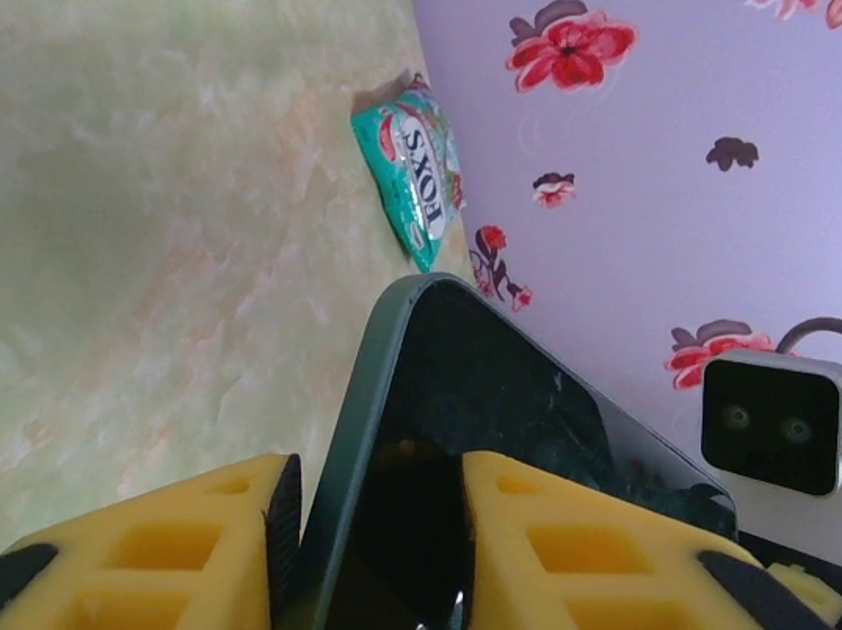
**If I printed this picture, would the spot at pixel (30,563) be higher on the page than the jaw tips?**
no

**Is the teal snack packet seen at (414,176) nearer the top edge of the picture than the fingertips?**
yes

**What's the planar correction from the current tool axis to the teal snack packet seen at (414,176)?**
right 30mm, down 104mm

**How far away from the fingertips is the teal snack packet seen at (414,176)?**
about 384mm

